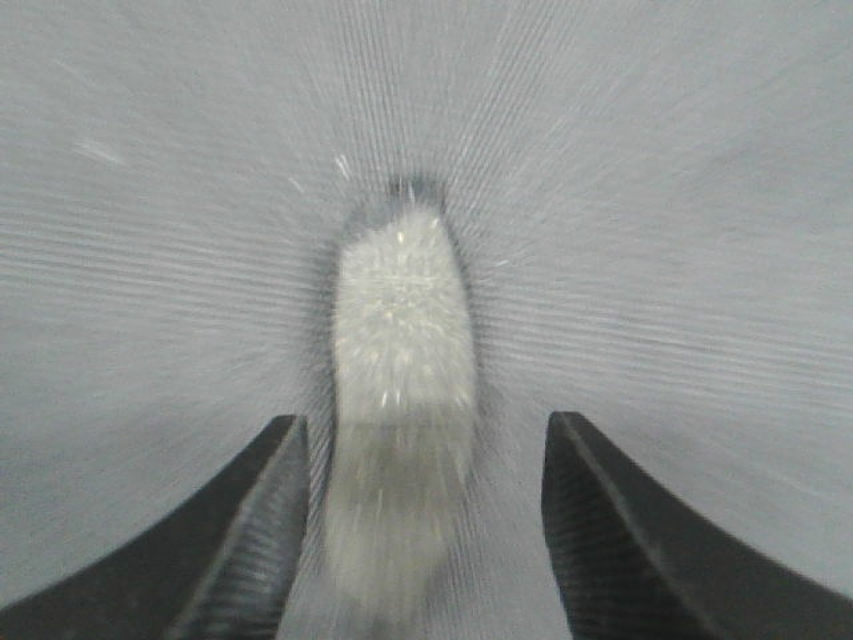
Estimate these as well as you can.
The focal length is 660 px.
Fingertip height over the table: 7.1 centimetres
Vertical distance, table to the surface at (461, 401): 0.0 centimetres
